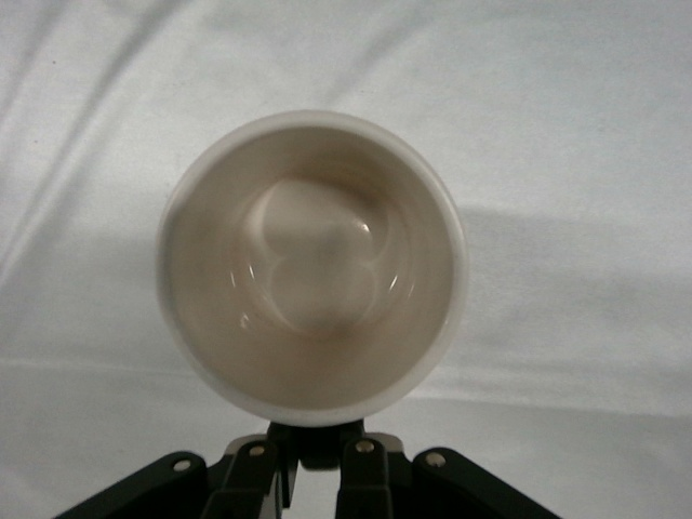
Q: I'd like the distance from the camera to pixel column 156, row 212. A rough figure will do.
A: 12 inches.
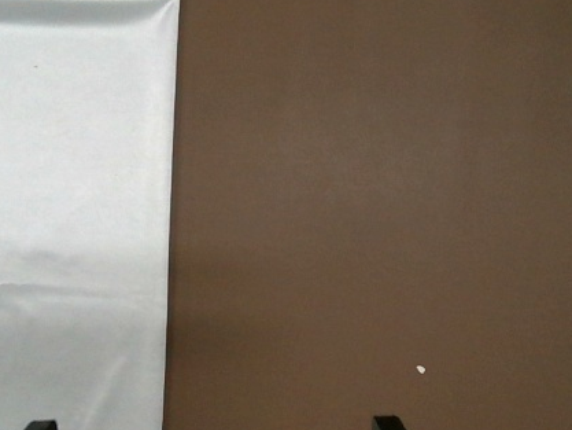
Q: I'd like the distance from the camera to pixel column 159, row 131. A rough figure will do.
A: 23 inches.
